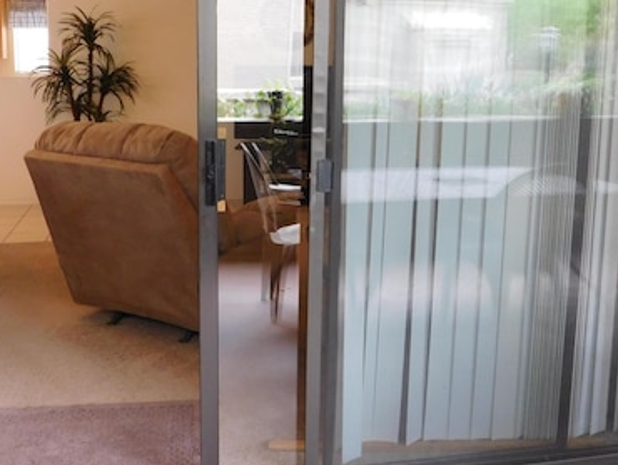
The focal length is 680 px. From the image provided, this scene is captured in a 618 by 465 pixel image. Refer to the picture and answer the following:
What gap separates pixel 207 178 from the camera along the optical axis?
1.90m

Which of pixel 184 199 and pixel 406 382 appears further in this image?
pixel 184 199

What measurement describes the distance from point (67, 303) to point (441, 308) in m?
2.36

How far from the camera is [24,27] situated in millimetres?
8166

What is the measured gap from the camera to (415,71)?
2018 mm

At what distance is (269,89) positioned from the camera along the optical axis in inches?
78.4

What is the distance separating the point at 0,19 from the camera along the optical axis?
7965 millimetres

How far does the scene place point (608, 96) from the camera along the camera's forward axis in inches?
86.0

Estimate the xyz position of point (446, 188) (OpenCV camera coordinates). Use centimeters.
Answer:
(43, -14, 213)

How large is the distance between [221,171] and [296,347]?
64cm

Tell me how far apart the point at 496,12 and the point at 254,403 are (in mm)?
1438

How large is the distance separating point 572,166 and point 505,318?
540 mm

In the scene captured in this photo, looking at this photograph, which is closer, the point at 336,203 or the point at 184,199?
the point at 336,203

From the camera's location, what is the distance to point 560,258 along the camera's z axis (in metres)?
2.29

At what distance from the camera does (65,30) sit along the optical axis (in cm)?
557

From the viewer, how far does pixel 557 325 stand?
7.72ft

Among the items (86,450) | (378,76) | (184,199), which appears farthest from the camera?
(184,199)

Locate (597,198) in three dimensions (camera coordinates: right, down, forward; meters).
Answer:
(0.94, -0.12, 2.26)

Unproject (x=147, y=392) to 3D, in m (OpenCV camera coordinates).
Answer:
(-0.67, 0.65, 2.86)

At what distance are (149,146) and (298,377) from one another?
3.98ft

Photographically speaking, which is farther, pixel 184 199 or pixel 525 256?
pixel 184 199

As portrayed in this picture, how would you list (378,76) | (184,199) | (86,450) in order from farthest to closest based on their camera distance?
1. (184,199)
2. (86,450)
3. (378,76)

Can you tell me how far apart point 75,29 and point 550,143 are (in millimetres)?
4579
